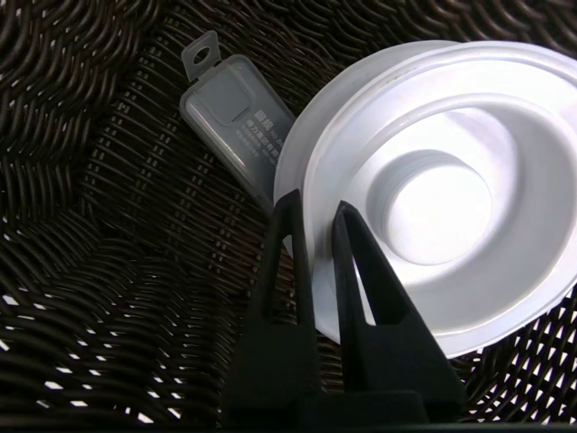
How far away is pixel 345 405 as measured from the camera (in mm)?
77

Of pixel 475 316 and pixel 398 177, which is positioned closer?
pixel 398 177

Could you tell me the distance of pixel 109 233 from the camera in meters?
0.166

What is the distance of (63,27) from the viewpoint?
0.122 metres

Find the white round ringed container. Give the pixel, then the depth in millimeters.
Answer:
[469,193], 163 millimeters

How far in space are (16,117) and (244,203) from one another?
93 mm

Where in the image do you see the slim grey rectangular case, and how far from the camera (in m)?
[240,115], 0.159 m

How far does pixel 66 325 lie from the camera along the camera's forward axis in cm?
10.9

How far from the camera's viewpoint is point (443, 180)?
0.520ft

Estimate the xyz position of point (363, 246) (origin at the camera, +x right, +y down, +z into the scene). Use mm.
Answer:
(26, 11, 137)

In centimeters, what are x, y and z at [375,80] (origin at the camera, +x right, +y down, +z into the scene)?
(3.1, -4.9, 14.0)

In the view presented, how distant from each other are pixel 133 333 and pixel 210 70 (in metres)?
0.104

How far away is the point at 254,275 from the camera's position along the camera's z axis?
0.184 metres

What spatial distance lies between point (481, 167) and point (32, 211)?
0.178m

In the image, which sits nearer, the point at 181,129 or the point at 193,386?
the point at 193,386

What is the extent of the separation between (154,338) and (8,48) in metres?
0.096

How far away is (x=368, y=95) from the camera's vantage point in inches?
5.47

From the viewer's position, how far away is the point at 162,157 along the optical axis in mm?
170

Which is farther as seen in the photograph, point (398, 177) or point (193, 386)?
point (398, 177)
